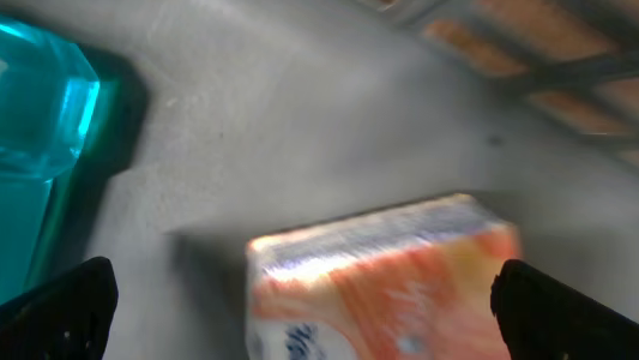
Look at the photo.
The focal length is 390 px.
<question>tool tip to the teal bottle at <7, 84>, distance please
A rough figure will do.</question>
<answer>0.08 metres.</answer>
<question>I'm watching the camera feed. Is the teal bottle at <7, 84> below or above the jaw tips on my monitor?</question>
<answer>Above.</answer>
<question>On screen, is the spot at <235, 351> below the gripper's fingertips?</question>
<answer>Yes.</answer>
